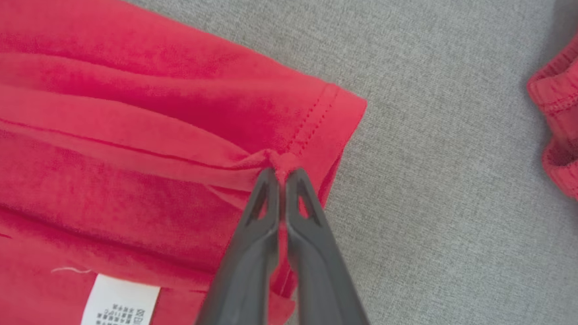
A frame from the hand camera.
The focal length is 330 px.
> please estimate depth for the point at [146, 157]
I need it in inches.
4.9 inches.
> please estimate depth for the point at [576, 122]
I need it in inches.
6.2 inches.
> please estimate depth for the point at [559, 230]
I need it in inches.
7.3 inches.
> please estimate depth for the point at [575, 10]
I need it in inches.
7.6 inches.
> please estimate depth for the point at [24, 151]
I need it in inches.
5.0 inches.
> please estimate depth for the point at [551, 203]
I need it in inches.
7.2 inches.
